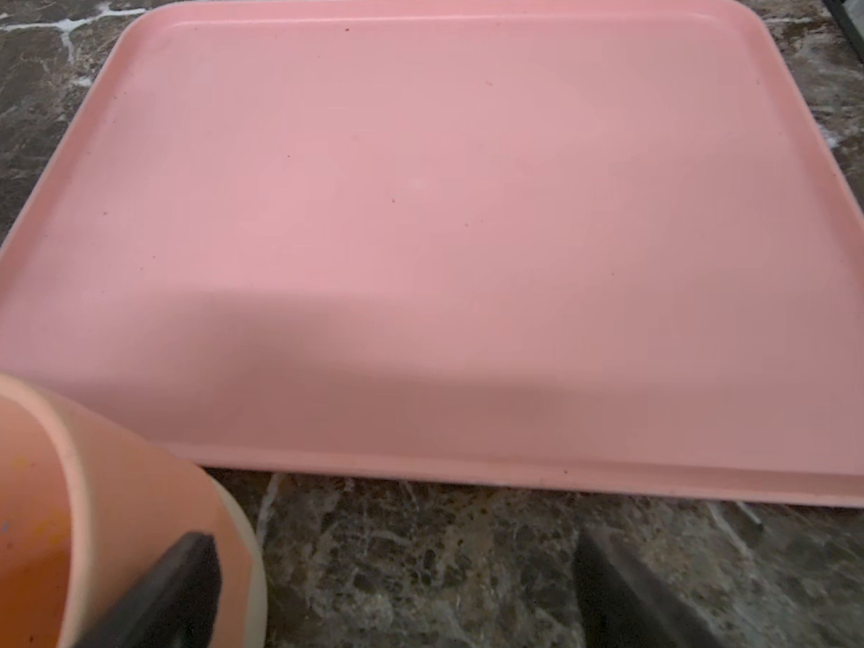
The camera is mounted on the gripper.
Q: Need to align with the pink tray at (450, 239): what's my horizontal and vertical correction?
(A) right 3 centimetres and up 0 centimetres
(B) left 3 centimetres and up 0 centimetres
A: A
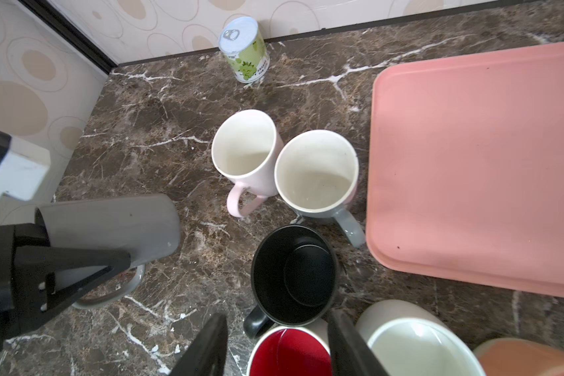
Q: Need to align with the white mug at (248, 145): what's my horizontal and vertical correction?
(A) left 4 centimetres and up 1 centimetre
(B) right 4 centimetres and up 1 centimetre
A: A
